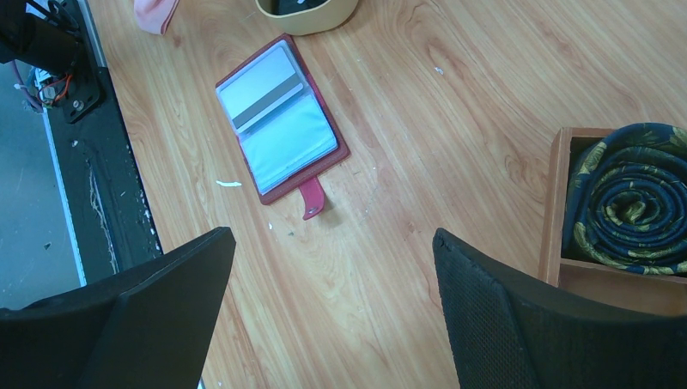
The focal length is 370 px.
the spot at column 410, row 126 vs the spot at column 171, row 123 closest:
the spot at column 410, row 126
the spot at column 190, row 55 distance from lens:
45 centimeters
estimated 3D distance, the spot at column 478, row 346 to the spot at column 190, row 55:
46 centimeters
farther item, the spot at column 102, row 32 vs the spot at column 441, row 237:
the spot at column 102, row 32
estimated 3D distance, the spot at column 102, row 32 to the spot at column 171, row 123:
21 centimeters
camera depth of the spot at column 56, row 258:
48 centimeters
